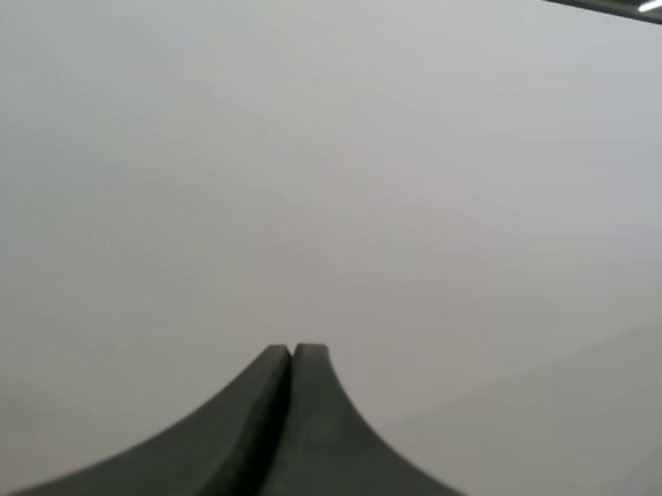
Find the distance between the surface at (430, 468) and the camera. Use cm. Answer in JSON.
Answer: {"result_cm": 55.3}
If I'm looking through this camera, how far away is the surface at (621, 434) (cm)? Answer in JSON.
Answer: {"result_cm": 52.3}
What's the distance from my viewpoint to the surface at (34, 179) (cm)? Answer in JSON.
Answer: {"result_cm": 51.8}
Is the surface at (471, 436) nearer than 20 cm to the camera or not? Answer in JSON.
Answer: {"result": false}
